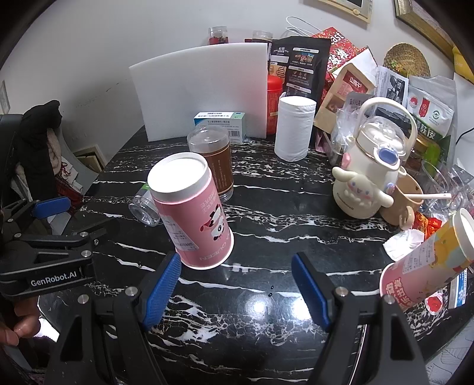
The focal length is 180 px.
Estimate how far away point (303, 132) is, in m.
0.330
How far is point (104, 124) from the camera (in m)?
0.682
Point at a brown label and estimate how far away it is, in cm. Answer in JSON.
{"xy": [219, 160], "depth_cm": 24.8}
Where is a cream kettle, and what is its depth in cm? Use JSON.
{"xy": [369, 171], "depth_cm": 19.4}
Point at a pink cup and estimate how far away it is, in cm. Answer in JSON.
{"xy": [181, 185], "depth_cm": 14.9}
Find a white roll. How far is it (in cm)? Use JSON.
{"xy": [296, 111], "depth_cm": 29.2}
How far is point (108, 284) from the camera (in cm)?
21.8
